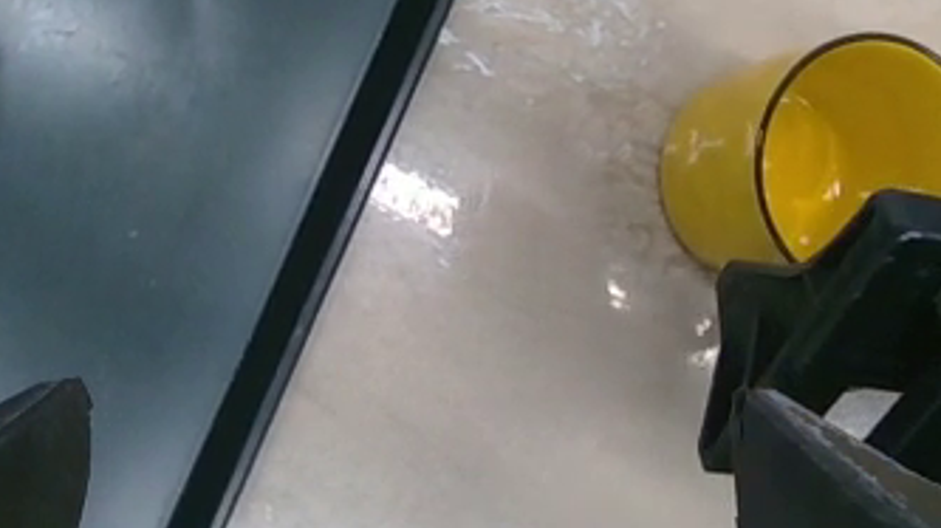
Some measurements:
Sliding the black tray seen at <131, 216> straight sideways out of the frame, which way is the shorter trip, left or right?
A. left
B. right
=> A
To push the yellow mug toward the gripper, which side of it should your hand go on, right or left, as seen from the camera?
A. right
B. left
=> A
